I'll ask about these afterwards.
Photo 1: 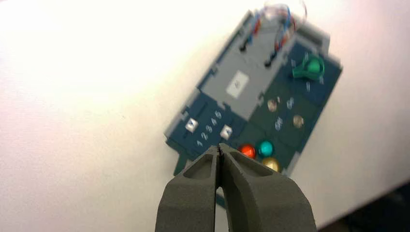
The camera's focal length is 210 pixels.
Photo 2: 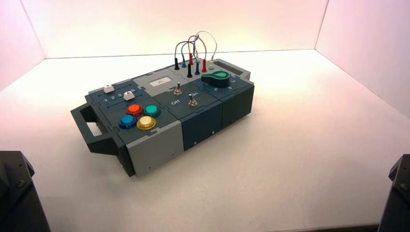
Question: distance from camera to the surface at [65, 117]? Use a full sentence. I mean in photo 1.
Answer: The distance between the lens and the surface at [65, 117] is 43.3 centimetres.

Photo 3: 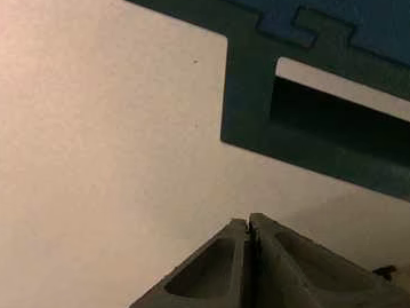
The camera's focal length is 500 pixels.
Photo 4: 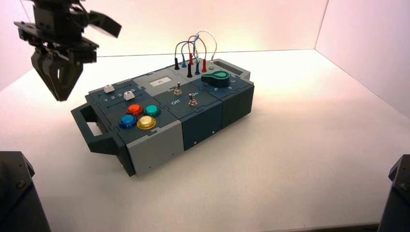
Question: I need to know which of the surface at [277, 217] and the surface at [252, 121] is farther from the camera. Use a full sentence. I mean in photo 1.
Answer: Comparing how far the surface at [277, 217] and the surface at [252, 121] are from the camera, the farther is the surface at [252, 121].

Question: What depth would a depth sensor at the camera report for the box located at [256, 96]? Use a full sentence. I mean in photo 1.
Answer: The estimated depth of the box located at [256, 96] from the camera is 38.6 centimetres.

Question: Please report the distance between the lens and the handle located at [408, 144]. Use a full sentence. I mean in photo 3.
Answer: In camera coordinates, the handle located at [408, 144] has a depth of 17.5 centimetres.

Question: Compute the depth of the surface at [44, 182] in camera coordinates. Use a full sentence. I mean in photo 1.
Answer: From the lens, the surface at [44, 182] is about 40.1 centimetres away.

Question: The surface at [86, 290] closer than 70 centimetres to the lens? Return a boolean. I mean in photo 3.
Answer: true

